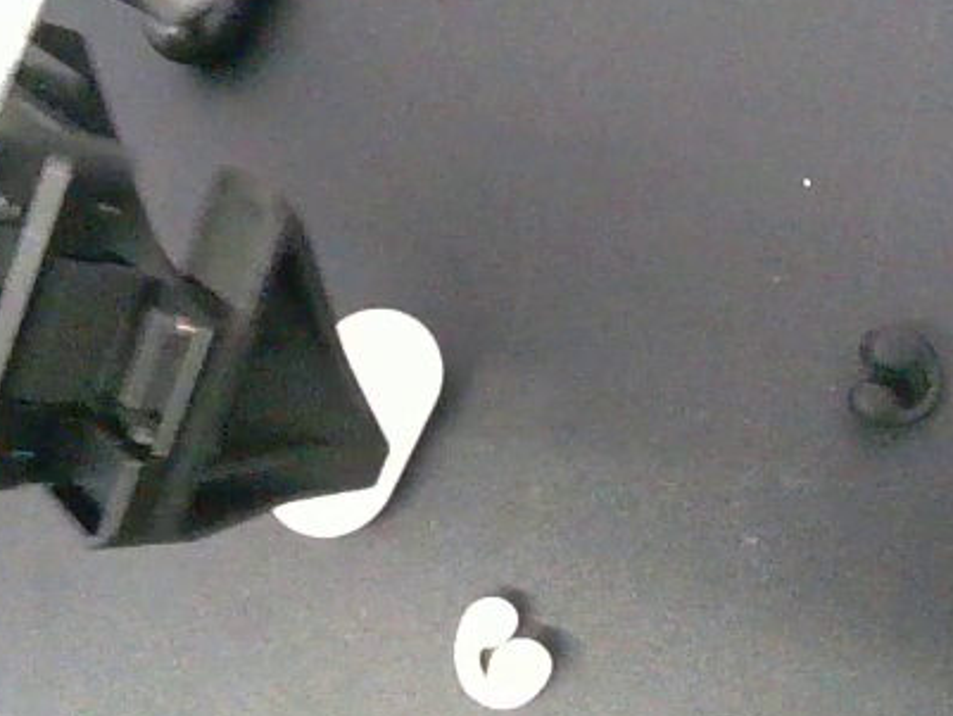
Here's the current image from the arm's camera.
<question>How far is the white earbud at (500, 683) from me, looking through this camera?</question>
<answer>Close to 26.2 centimeters.</answer>
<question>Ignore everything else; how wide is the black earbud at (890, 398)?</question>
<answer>Somewhere near 1.9 centimeters.</answer>
